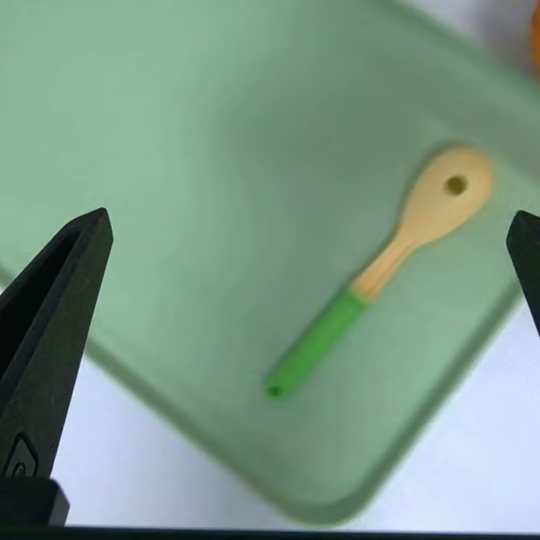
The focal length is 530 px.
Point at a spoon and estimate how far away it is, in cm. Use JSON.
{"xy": [451, 192], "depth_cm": 27.7}
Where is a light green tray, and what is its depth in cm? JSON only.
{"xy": [216, 95], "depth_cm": 31.4}
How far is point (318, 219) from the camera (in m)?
0.301
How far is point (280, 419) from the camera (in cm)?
29.9
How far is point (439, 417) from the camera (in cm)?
28.8
